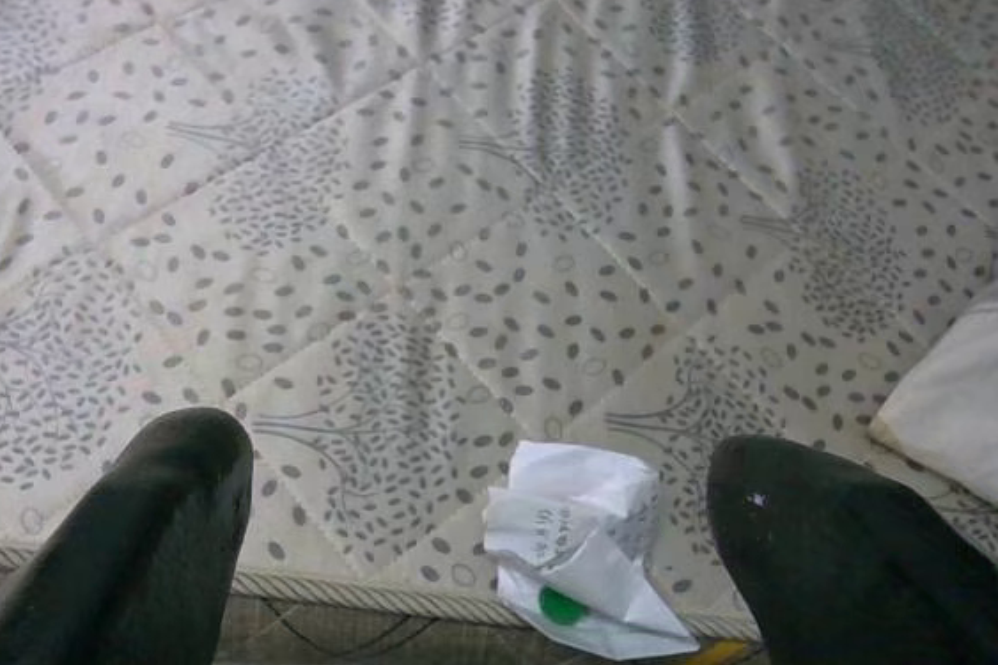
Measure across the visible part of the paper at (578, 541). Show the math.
Real size ≈ 9.1 cm
Opposite edges: (555, 443), (606, 657)
Size in the image = √((606 - 555)² + (657 - 443)²) = 220 px
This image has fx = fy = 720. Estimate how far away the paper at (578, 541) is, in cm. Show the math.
Distance = focal length × real size / size in the image = 720 × 9.1 / 220 = 29.8 cm
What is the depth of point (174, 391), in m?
0.32
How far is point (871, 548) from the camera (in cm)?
7.0
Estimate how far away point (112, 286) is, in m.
0.34
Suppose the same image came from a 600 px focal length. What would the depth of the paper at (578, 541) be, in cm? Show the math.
Distance = focal length × real size / size in the image = 600 × 9.1 / 220 = 24.8 cm
